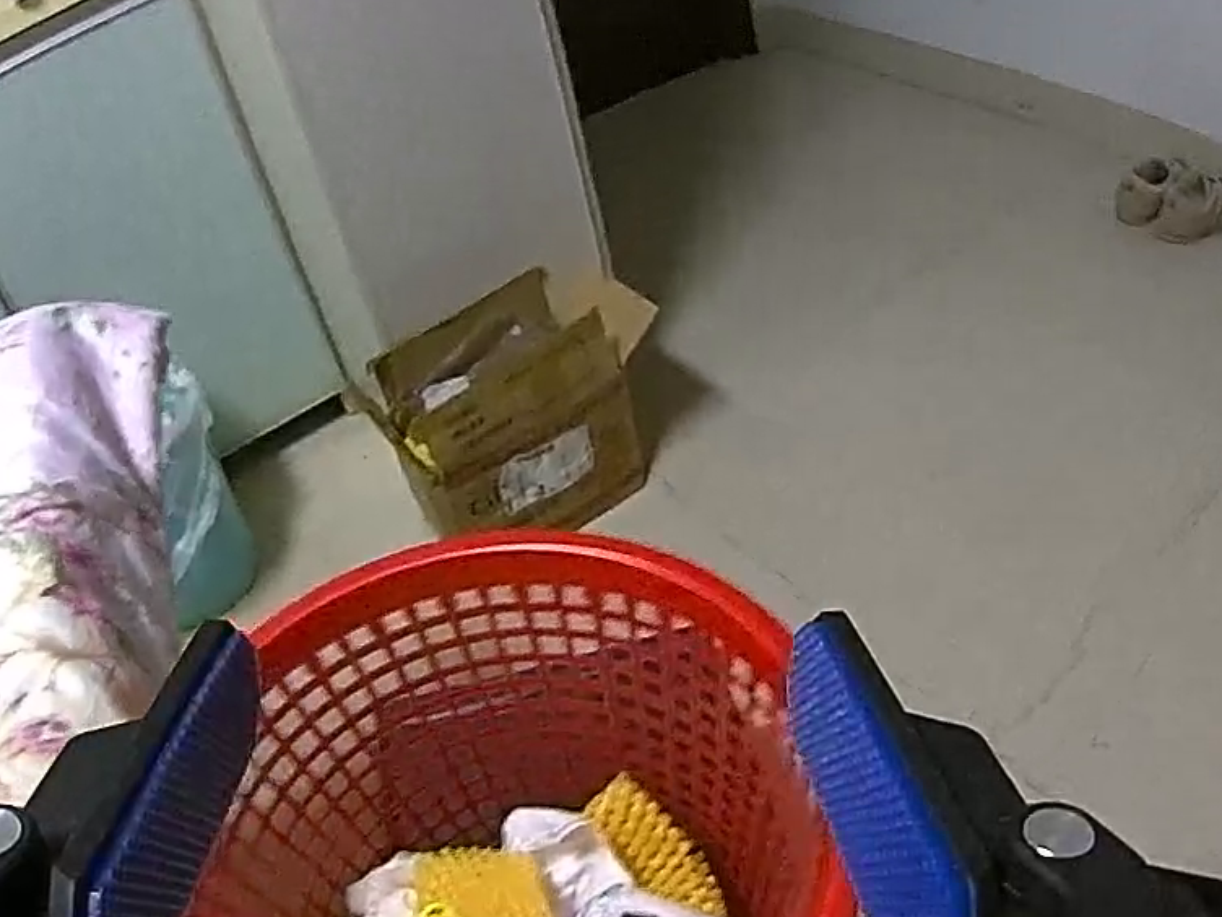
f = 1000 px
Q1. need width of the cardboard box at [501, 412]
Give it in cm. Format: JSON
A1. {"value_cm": 28.9}

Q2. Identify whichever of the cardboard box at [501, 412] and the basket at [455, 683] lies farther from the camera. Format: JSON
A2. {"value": "cardboard box"}

